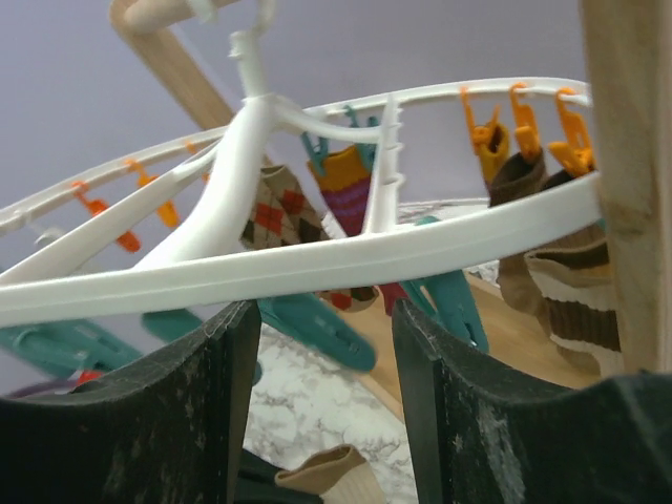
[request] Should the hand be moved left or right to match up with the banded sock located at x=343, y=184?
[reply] My answer: right.
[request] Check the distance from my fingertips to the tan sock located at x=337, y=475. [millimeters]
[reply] I'd put it at 210 mm.
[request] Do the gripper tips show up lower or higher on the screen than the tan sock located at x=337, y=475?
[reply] The gripper tips are higher in the 2D image.
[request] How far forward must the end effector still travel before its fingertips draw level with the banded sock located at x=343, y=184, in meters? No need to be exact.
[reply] Estimated 0.27 m.
